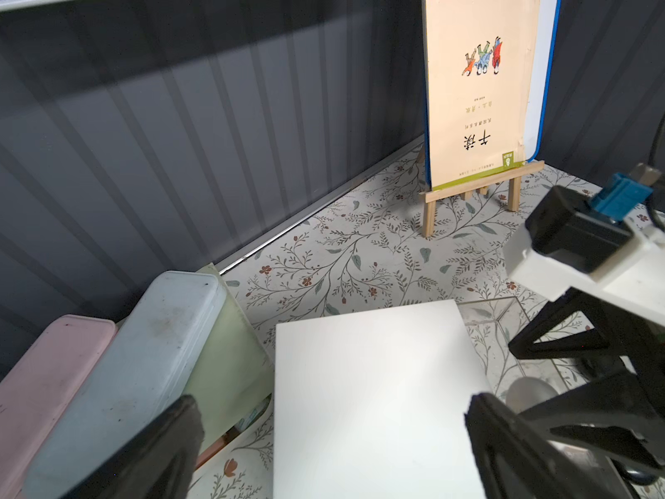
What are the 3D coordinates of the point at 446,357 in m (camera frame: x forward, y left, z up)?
(0.225, -0.091, -0.081)

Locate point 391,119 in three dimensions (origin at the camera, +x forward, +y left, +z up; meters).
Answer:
(0.625, -0.131, 0.271)

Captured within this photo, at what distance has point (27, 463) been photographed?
224 millimetres

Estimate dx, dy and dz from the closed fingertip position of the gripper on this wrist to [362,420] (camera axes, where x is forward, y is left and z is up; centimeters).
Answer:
(10.6, -2.1, -6.4)

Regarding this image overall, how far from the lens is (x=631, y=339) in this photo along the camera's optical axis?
14.6 cm

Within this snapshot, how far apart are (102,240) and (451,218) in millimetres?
545

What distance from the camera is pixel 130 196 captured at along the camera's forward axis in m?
0.357

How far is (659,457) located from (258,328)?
0.380 meters

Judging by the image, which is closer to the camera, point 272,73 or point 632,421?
point 632,421

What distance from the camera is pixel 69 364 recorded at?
0.271 meters

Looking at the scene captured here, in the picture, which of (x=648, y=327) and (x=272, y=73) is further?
(x=272, y=73)

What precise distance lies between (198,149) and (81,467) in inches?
13.03

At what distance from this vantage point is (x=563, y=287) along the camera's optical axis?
0.470 ft

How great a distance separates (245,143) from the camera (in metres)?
0.424

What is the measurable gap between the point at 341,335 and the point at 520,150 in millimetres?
418

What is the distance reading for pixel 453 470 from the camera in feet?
0.593

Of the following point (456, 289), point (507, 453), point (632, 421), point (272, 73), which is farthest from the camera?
point (456, 289)

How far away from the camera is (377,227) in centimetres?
51.7

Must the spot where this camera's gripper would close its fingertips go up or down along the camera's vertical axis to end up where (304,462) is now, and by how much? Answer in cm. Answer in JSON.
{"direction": "down", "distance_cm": 8.3}

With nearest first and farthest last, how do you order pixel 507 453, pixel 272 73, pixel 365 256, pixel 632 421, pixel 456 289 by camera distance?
pixel 507 453 < pixel 632 421 < pixel 272 73 < pixel 456 289 < pixel 365 256

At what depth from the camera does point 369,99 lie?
545 millimetres

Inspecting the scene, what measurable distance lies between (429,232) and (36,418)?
52.0 cm

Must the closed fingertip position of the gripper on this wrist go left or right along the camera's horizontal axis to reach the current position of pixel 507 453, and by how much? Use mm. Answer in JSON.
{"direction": "right", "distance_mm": 47}

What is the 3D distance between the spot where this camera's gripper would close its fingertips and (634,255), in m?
0.142

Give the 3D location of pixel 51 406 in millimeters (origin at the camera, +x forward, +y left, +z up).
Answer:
(248, 250, -130)

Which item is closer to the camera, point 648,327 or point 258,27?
point 648,327

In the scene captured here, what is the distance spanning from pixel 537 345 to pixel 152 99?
44.5 cm
